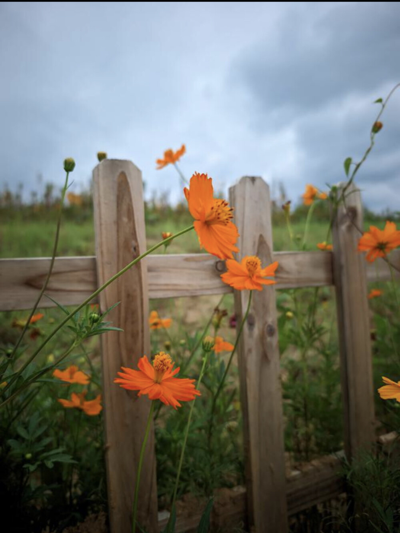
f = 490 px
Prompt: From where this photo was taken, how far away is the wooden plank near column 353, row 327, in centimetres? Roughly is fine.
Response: 79 cm

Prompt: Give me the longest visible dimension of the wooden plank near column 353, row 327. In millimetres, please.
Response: 416 mm

